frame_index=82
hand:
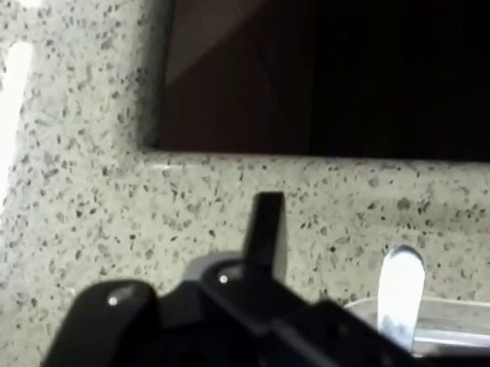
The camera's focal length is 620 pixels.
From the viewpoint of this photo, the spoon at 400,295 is 19.2 centimetres away.
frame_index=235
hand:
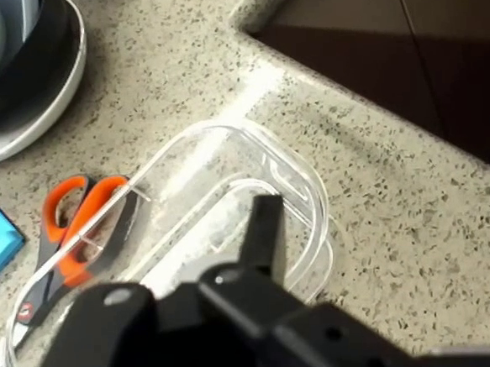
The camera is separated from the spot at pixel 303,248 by 39.2 centimetres.
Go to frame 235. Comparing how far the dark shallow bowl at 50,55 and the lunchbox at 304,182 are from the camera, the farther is the dark shallow bowl.
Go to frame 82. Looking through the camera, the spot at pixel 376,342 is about 8.9 centimetres away.
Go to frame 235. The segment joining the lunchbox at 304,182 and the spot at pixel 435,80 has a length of 47.0 centimetres.
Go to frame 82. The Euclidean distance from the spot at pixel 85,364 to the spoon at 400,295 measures 12.0 centimetres.
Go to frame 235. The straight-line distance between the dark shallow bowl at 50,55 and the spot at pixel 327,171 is 22.9 centimetres.
